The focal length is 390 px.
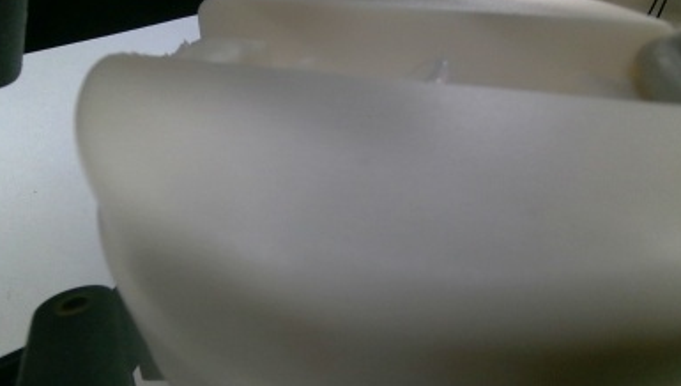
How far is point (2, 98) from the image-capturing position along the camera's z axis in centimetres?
27.7

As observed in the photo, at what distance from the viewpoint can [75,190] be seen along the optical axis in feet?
0.666

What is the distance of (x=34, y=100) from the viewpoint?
0.276m

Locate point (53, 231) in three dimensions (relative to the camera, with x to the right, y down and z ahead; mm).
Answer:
(-136, 18, 182)

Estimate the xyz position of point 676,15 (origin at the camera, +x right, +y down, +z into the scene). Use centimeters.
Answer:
(85.7, -45.4, 97.0)

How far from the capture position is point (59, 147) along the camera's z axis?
23.2 centimetres

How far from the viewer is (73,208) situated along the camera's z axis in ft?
0.634

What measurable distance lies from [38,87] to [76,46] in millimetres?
86

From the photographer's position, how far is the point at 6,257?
16.9 centimetres

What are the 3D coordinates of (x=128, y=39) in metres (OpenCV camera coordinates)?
(-0.207, -0.150, 0.372)

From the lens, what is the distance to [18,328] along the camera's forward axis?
0.473ft

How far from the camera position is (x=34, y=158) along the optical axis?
0.223 m

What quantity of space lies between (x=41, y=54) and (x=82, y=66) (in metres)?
0.057

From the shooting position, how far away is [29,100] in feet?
0.905

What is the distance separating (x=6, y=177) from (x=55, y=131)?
4.7 centimetres

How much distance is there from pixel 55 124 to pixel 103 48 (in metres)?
0.136
